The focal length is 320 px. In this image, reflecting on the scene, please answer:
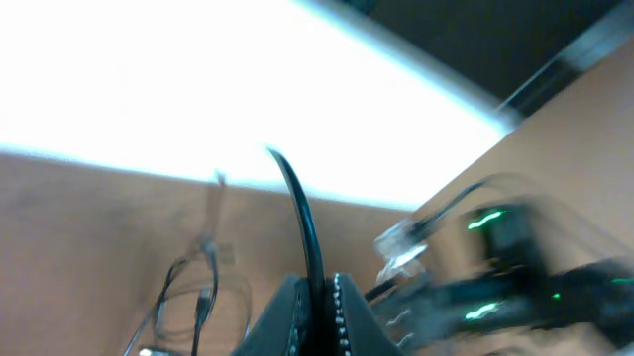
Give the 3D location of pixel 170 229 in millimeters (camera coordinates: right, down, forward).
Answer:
(-243, 84, 524)

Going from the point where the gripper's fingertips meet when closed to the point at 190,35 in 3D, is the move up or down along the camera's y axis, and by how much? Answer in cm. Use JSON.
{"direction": "up", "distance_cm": 23.1}

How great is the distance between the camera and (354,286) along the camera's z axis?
0.084 m

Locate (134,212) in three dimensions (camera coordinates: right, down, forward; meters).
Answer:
(-0.294, 0.053, 0.507)

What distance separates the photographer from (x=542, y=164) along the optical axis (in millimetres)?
831

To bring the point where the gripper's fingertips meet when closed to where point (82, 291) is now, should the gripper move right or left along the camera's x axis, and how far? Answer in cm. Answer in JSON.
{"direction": "left", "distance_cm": 30.0}

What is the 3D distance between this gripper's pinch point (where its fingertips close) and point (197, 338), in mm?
434

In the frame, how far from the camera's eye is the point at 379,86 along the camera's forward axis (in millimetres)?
624

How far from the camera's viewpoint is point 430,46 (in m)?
0.652

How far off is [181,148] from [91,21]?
24.8 cm

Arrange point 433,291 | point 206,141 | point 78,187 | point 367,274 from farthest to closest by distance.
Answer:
point 367,274, point 206,141, point 78,187, point 433,291

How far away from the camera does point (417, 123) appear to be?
2.465 feet

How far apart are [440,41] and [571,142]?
0.446 m

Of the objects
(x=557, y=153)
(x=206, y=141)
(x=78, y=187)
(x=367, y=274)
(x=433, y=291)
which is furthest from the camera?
(x=557, y=153)

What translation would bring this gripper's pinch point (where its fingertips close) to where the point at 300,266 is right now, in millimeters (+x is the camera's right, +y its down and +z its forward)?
(-36, 139, 535)

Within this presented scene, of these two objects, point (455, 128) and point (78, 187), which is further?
point (455, 128)

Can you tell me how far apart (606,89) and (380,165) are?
55.2cm

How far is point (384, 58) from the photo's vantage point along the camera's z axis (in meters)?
0.576

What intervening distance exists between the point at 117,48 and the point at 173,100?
105mm

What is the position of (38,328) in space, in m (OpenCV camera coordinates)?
(-0.318, 0.170, 0.360)

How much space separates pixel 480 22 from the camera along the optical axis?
64.2cm

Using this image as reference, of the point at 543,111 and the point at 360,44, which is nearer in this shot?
the point at 360,44

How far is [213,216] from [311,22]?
370 mm

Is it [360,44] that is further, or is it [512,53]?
[512,53]

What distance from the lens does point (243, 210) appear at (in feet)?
2.087

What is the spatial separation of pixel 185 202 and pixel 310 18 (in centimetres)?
37.3

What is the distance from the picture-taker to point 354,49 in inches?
21.30
